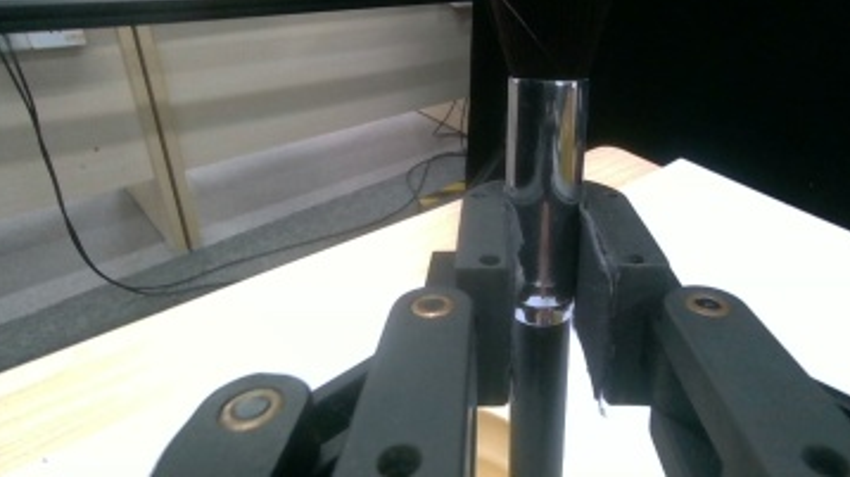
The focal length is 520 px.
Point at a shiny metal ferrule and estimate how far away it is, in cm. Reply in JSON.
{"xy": [544, 138], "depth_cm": 8.8}
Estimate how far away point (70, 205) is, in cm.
138.9
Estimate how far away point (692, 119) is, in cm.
112.0
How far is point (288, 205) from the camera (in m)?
1.633
